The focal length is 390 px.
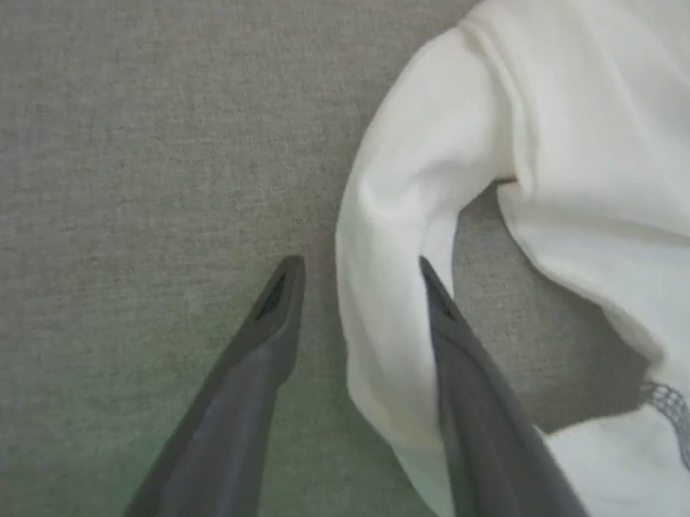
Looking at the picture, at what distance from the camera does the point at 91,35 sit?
0.117 metres

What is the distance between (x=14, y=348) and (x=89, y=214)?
41 millimetres

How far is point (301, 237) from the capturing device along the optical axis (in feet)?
0.364

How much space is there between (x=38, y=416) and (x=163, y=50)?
0.366ft

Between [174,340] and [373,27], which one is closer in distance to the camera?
[174,340]

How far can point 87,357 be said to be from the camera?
10.1cm

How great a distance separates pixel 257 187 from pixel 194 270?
0.030 meters

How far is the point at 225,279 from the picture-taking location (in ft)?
0.350

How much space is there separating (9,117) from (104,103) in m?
0.029

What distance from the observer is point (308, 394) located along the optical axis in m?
0.106

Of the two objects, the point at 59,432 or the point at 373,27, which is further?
the point at 373,27

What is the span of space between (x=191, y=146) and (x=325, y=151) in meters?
0.040

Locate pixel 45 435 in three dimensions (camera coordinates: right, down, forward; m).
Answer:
(-0.078, 0.046, 0.098)

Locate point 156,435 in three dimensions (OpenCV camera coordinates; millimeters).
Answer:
(-49, 46, 100)

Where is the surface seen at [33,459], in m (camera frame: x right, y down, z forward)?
(-0.080, 0.052, 0.097)

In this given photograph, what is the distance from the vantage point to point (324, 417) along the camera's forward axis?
10.8 centimetres

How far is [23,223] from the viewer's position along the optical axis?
0.344 ft

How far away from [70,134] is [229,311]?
72 millimetres

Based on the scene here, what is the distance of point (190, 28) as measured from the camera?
0.119m

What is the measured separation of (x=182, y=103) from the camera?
114 mm
